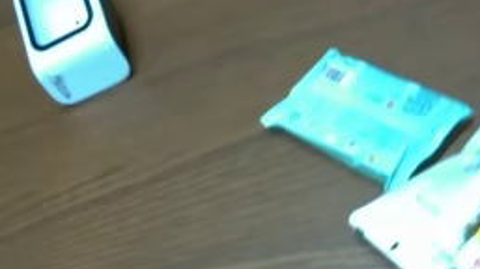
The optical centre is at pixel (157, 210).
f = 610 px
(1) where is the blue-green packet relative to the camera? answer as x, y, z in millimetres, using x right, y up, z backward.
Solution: 153, 77, -465
